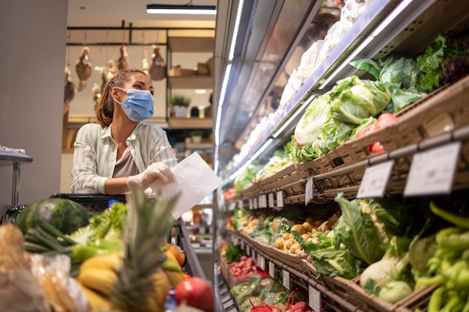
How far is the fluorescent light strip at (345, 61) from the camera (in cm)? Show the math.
Edges: (319, 89), (372, 36)
Physical span: about 34.6 cm
Apparent span = sqrt((372 - 319)^2 + (89 - 36)^2) = 75 px
Focal length: about 470 px
Distance = focal length * physical span / apparent span = 470 * 34.6 / 75 = 216.8 cm
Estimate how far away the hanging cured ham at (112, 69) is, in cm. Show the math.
Edges: (112, 59), (110, 79)
Physical span: about 32.0 cm
Apparent span = sqrt((112 - 110)^2 + (79 - 59)^2) = 20 px
Distance = focal length * physical span / apparent span = 470 * 32.0 / 20 = 752.0 cm
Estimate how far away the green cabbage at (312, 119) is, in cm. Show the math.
Edges: (330, 96), (296, 143)
Physical span: about 30.2 cm
Apparent span = sqrt((330 - 296)^2 + (143 - 96)^2) = 58 px
Distance = focal length * physical span / apparent span = 470 * 30.2 / 58 = 244.7 cm
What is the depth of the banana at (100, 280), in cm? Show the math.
Edges: (79, 273), (113, 287)
Physical span: about 9.2 cm
Apparent span = sqrt((113 - 79)^2 + (287 - 273)^2) = 37 px
Distance = focal length * physical span / apparent span = 470 * 9.2 / 37 = 116.9 cm
